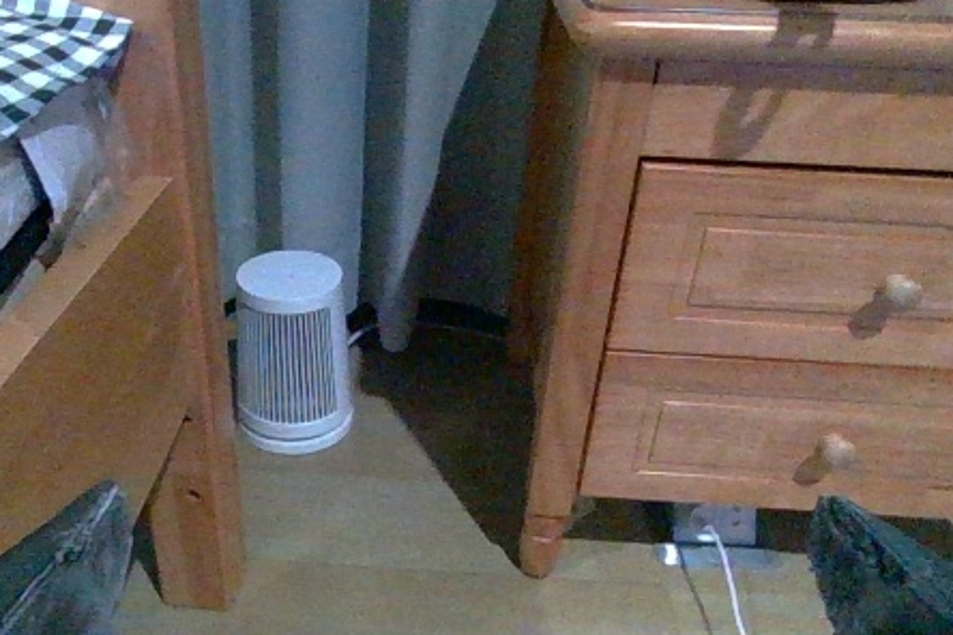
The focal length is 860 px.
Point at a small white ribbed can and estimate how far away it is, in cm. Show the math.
Position in the image: (290, 352)
Opposite edges: (292, 249), (296, 453)
Size in the image = √((296 − 292)² + (453 − 249)²) = 204 px
Physical size ≈ 22.0 cm
Distance from the camera = focal length × physical size / size in the image = 860 × 22.0 / 204 = 92.7 cm
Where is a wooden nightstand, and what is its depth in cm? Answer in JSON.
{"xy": [823, 243], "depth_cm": 56.7}
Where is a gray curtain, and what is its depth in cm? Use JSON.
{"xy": [331, 28], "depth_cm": 84.7}
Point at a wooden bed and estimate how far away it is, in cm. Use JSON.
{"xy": [116, 395], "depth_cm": 43.7}
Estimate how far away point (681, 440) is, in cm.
66.8
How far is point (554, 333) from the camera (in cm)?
62.6
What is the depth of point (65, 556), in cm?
8.5
